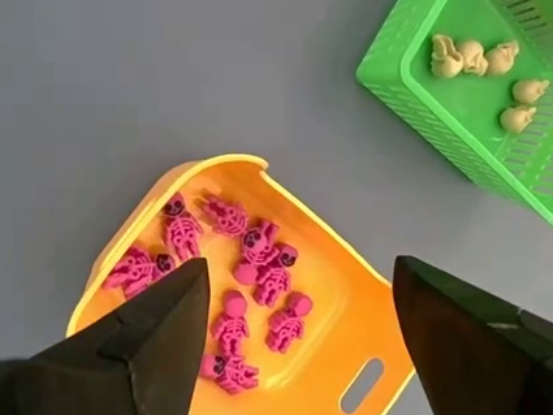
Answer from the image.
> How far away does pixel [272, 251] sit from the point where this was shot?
about 21.3 cm
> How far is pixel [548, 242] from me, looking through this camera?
about 32.6 cm
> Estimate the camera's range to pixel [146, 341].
about 6.3 cm
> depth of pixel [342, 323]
about 24.1 cm
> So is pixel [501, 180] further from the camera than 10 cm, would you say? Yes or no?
yes
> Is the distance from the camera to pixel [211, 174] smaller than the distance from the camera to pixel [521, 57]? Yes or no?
yes
